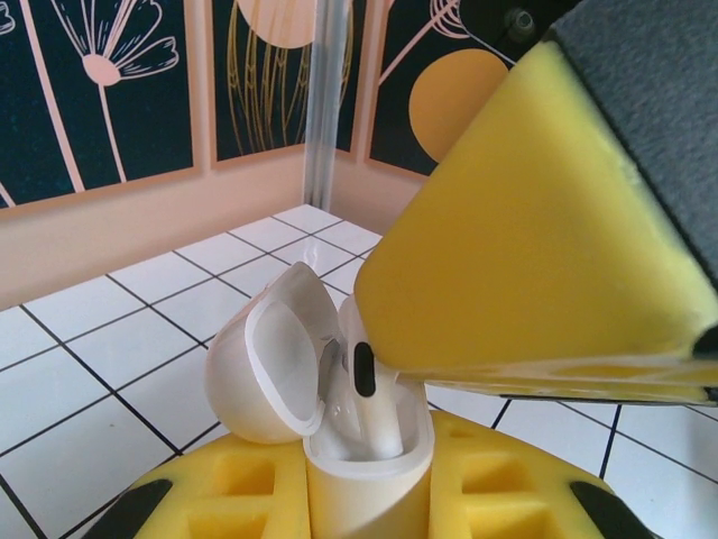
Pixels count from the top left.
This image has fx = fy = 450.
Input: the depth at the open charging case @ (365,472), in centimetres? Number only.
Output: 6.3
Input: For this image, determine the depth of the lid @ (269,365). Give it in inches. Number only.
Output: 2.7
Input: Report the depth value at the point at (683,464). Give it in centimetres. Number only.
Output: 42.7
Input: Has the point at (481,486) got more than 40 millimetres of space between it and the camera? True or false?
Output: true
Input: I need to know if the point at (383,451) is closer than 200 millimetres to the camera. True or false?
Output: true
